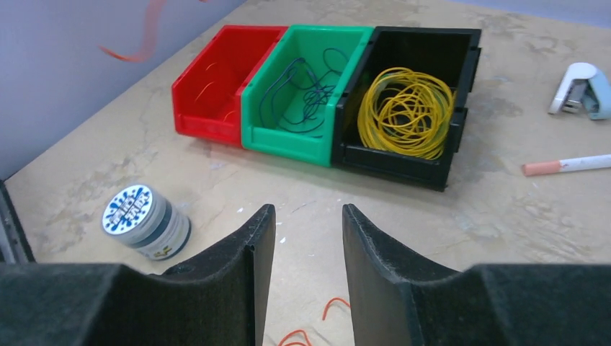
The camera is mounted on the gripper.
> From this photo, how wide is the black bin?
121mm
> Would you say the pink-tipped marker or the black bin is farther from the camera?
the black bin
